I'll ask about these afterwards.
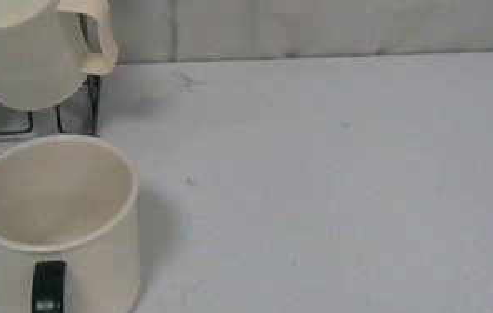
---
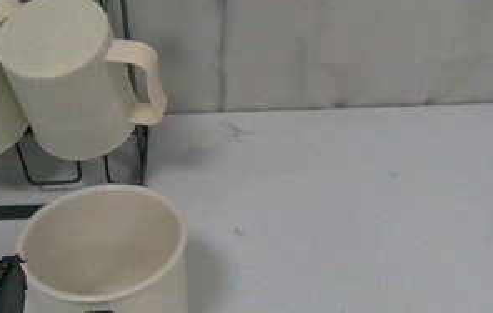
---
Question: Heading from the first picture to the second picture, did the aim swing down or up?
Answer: Up.

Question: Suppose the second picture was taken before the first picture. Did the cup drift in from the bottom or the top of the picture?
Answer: The bottom.

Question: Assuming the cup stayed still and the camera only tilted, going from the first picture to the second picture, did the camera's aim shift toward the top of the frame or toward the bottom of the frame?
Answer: Toward the top of the frame.

